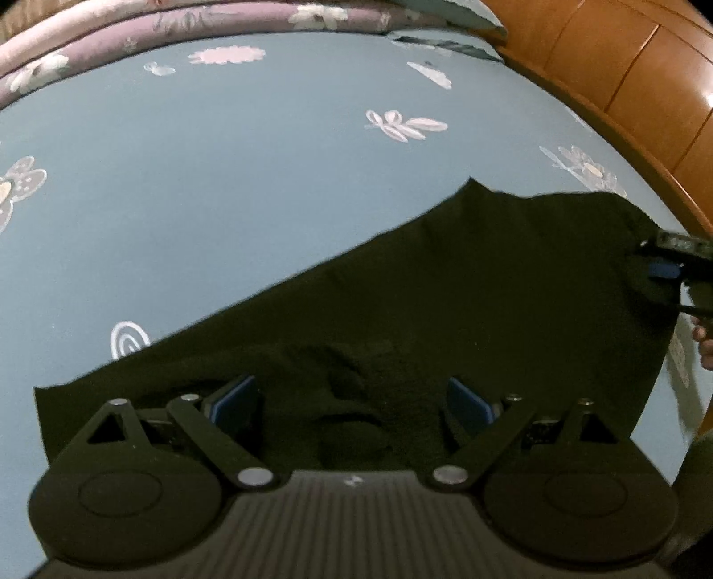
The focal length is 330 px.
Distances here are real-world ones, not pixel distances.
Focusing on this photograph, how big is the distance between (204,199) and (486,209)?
0.245 m

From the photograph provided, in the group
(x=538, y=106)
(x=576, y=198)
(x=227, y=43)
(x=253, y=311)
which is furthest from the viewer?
(x=538, y=106)

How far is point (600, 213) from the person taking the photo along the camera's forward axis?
12.37 inches

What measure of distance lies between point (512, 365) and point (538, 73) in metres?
1.054

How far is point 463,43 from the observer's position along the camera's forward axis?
76.3 cm

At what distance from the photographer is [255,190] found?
10.07 inches

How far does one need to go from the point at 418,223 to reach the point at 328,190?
0.265 feet

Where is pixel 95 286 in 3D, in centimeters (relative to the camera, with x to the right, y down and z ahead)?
(-18.1, -0.9, 18.1)

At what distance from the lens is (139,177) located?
9.70 inches

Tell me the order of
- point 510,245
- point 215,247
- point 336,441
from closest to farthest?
1. point 336,441
2. point 215,247
3. point 510,245

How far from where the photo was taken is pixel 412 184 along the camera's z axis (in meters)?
0.298

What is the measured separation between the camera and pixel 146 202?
0.757 ft

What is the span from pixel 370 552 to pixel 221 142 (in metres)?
0.346

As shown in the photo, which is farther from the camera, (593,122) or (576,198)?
(593,122)

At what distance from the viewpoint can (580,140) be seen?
1.811ft

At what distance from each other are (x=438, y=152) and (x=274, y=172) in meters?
0.192

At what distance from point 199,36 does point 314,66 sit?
39.4 cm

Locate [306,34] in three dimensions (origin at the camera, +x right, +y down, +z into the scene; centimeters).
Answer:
(-11.5, -67.0, 63.1)

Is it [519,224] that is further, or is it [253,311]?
[519,224]

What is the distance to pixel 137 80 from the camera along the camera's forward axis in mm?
384

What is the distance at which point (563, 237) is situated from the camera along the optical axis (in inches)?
11.12

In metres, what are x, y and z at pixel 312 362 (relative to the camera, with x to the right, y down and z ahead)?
(-0.020, 0.032, 0.164)
